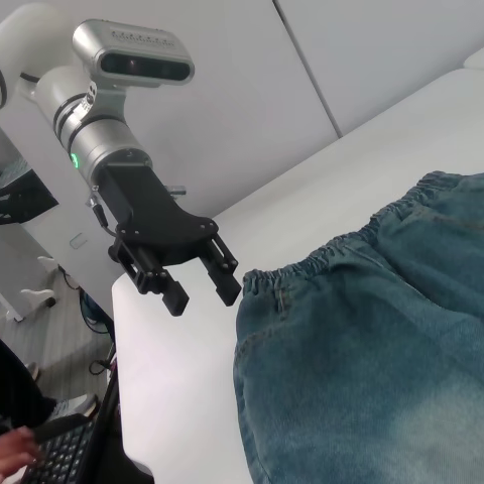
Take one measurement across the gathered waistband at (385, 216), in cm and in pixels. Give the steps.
Physical size ≈ 24.0 cm
Edge pixels: (246, 293), (462, 175)
Size in the image = sqrt((462 - 246)^2 + (293 - 175)^2) = 246 px
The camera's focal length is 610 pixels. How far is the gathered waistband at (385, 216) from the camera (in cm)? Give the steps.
Depth = focal length * physical size / size in the image = 610 * 24.0 / 246 = 59.5 cm
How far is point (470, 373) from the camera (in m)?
0.391
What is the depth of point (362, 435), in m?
0.401
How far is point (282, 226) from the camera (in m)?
0.743
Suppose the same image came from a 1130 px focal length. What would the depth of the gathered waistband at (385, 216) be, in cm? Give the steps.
Depth = focal length * physical size / size in the image = 1130 * 24.0 / 246 = 110.2 cm
